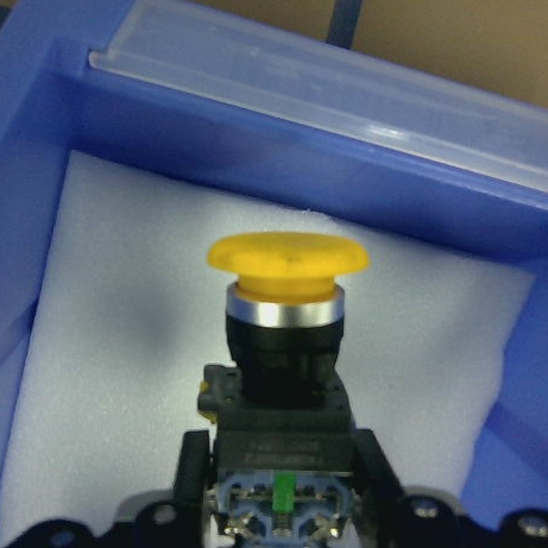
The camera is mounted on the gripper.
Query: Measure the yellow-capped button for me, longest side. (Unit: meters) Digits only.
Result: 0.039
